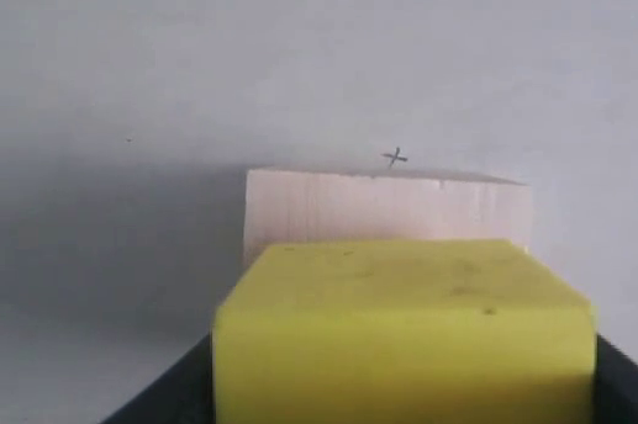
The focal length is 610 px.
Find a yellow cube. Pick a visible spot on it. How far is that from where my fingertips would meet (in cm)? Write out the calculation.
Where the fingertips would meet: at (399, 374), depth ≈ 12.0 cm
Yellow cube: at (402, 380), depth ≈ 9.0 cm
Forward = object depth - fingertip depth = 9.0 - 12.0 = -3.0 cm
Right of the fingertips ≈ 0.0 cm
Down from the fingertips ≈ -0.8 cm
Total distance = sqrt(forward^2 + right^2 + down^2) = sqrt((-3.0)^2 + 0.0^2 + (-0.8)^2) = 3.1 cm
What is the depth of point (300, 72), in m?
0.240
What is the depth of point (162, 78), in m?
0.239
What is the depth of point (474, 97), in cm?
24.2
